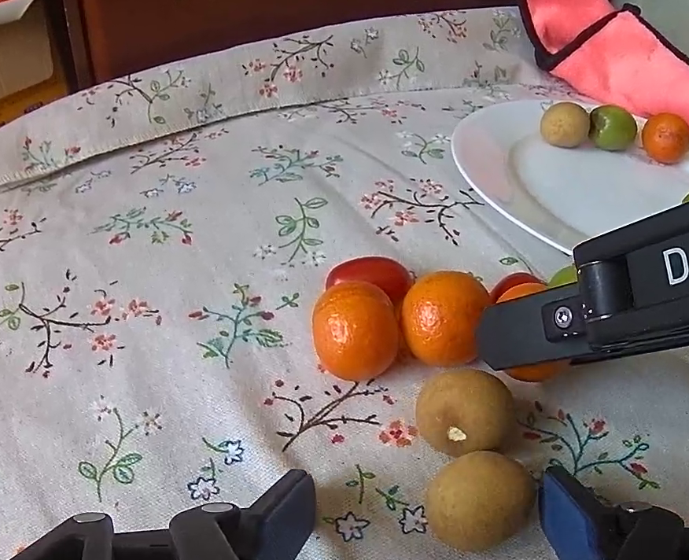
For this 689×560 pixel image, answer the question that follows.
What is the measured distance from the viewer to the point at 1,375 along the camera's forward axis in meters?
0.204

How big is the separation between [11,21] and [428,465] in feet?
1.408

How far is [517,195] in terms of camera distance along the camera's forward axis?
0.260 metres

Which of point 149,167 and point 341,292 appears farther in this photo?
point 149,167

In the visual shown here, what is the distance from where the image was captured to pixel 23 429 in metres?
0.186

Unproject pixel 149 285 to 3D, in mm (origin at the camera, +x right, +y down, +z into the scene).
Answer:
(-83, 1, 239)

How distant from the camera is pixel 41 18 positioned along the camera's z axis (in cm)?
39.1

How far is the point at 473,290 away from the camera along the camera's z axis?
190 millimetres

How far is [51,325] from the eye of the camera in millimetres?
223

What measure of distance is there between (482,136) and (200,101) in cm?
16.9

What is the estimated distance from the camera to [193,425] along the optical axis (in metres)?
0.187

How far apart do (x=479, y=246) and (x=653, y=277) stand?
0.516ft

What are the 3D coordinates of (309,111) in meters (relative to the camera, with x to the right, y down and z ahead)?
(-0.024, -0.106, 0.361)

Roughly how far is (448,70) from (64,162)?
0.262 metres

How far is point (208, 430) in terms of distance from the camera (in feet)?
0.608

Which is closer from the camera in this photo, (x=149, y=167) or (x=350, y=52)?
(x=149, y=167)

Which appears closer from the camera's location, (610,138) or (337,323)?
(337,323)
